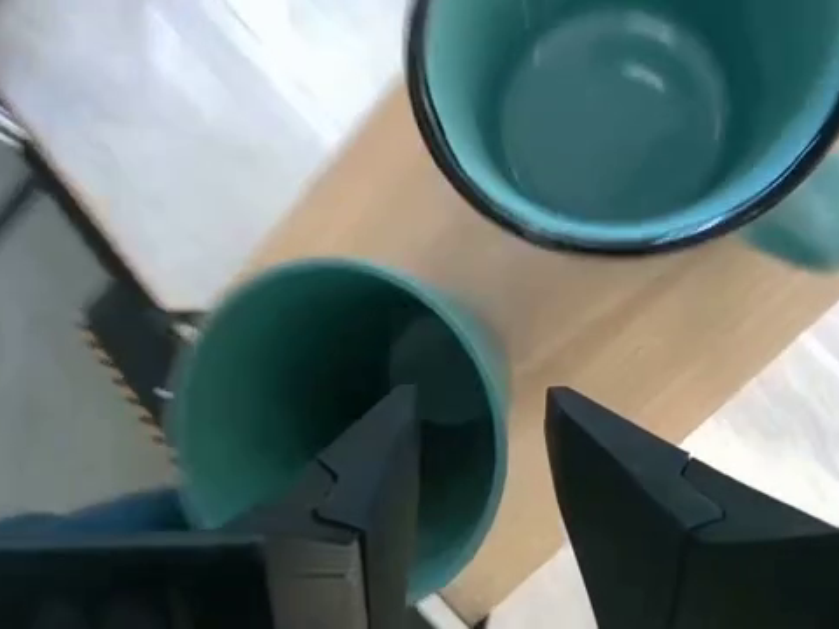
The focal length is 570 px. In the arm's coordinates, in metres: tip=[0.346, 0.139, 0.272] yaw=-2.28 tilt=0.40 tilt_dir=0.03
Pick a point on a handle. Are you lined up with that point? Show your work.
Handle: pixel (827, 221)
Spot straight below the gripper: (556, 339)
Offset right in the image ~ 0.075 m
Offset up in the image ~ 0.040 m
Image right, in the arm's axes = (cos(yaw), sin(yaw)) = (cos(-2.28), sin(-2.28)) = (-0.651, -0.759)
Image up, in the arm's axes = (-sin(yaw), cos(yaw)) = (0.759, -0.651)
Move = offset right * image right + offset up * image up = 0.075 * (-0.651, -0.759) + 0.040 * (0.759, -0.651) = (-0.018, -0.083) m
Target = tip + move = (0.346, 0.139) + (-0.018, -0.083) = (0.328, 0.056) m
Distance to move = sqrt((-0.018)**2 + (-0.083)**2) = 0.085 m
Lined up (within 0.02 m)? 0.085 >= 0.02, so no
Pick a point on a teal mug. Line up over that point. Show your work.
Teal mug: pixel (630, 121)
Spot straight below the gripper: (556, 339)
Offset right in the image ~ 0.026 m
Offset up in the image ~ 0.086 m
Image right, in the arm's axes = (cos(yaw), sin(yaw)) = (cos(-2.28), sin(-2.28)) = (-0.651, -0.759)
Image up, in the arm's axes = (-sin(yaw), cos(yaw)) = (0.759, -0.651)
Move = offset right * image right + offset up * image up = 0.026 * (-0.651, -0.759) + 0.086 * (0.759, -0.651) = (0.048, -0.076) m
Target = tip + move = (0.346, 0.139) + (0.048, -0.076) = (0.394, 0.063) m
Distance to move = sqrt(0.048**2 + (-0.076)**2) = 0.090 m
Lined up to begin with (within 0.02 m)? 0.090 >= 0.02, so no
